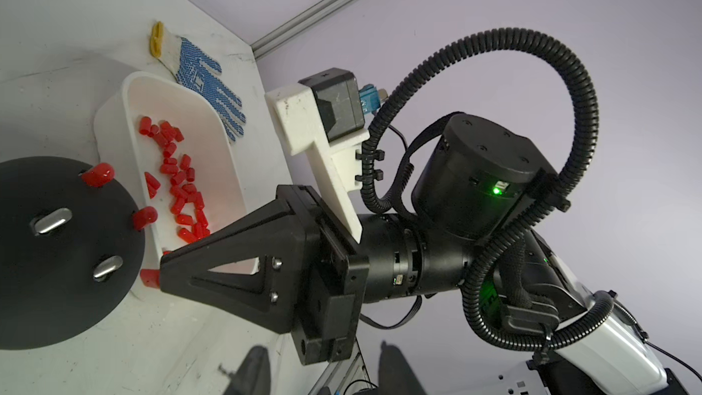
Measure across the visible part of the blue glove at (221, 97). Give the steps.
True size ≈ 16.6 cm
Opposite edges: (180, 52), (244, 123)
Size in pixels = √((244 - 180)² + (123 - 52)²) = 96 px
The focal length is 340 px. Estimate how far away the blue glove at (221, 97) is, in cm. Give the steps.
Depth = focal length · true size / size in pixels = 340 · 16.6 / 96 = 58.8 cm
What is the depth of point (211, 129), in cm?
48.6
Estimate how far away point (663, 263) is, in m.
0.623
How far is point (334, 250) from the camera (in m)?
0.191
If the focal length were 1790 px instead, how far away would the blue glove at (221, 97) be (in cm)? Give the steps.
Depth = focal length · true size / size in pixels = 1790 · 16.6 / 96 = 309.5 cm
